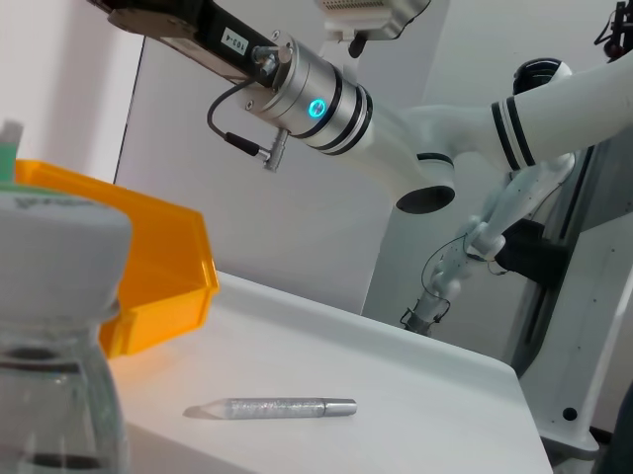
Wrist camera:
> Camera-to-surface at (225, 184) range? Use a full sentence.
The surface at (225, 184) sits 861 mm from the camera.
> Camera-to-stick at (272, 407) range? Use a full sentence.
The stick at (272, 407) sits 446 mm from the camera.
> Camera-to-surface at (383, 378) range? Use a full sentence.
The surface at (383, 378) sits 595 mm from the camera.
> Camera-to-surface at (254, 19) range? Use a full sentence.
The surface at (254, 19) sits 821 mm from the camera.
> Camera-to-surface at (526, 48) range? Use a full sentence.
The surface at (526, 48) sits 2113 mm from the camera.
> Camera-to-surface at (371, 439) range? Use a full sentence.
The surface at (371, 439) sits 457 mm from the camera.
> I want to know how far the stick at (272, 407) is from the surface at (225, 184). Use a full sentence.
Taking depth into account, the stick at (272, 407) and the surface at (225, 184) are 472 mm apart.
